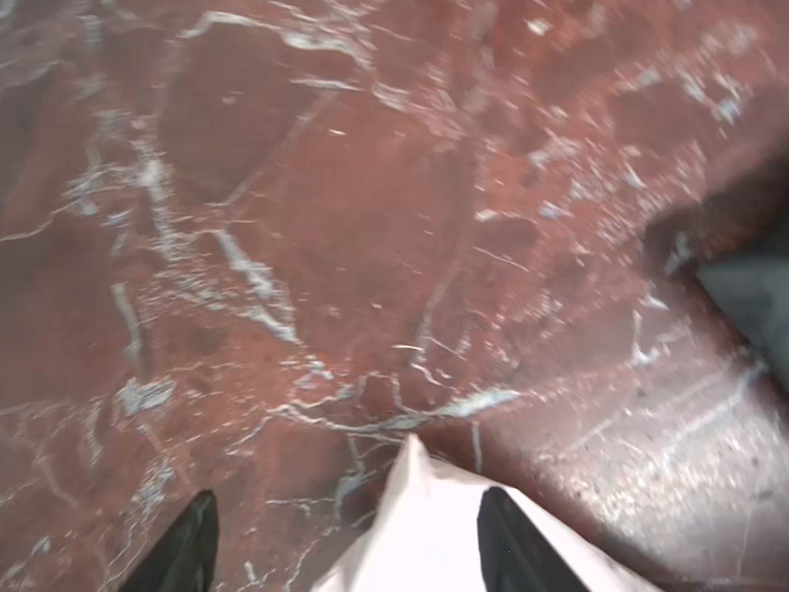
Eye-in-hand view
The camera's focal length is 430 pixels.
Check whether the pale fabric near (403, 589) sits less than 0.05 metres away from the jaw tips. (Y/N)
Answer: N
